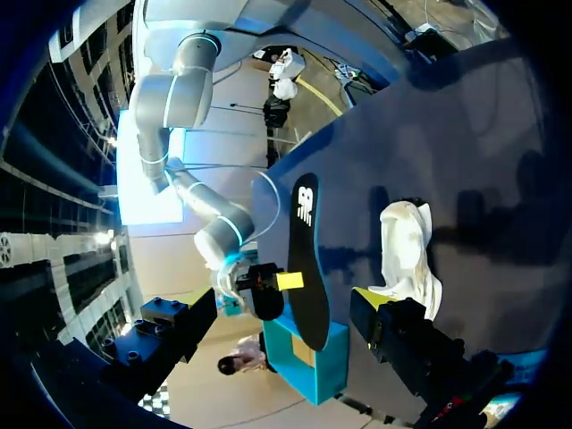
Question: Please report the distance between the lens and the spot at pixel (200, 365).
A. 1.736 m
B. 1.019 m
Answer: A

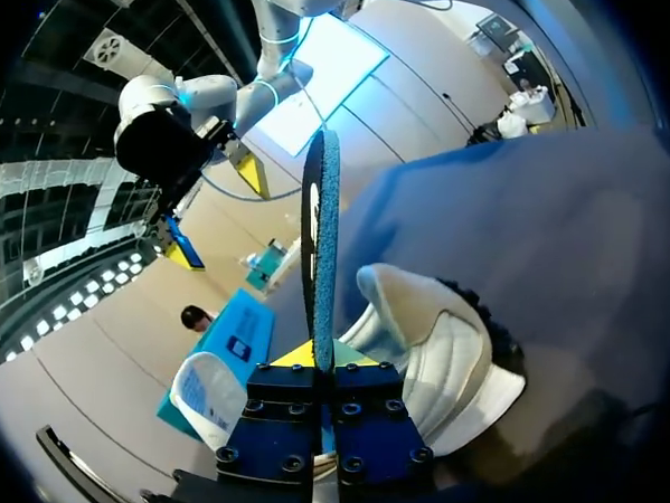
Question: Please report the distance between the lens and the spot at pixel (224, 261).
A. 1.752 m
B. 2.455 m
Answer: B

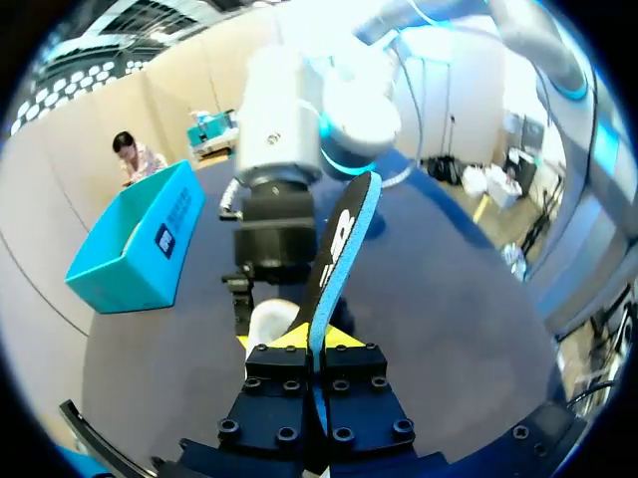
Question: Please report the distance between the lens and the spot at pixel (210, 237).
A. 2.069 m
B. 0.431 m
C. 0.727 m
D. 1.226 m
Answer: B

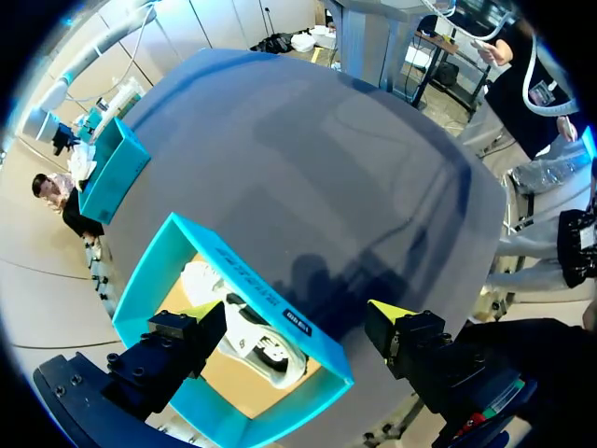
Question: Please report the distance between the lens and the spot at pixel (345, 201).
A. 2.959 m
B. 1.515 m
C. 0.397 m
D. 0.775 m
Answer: C

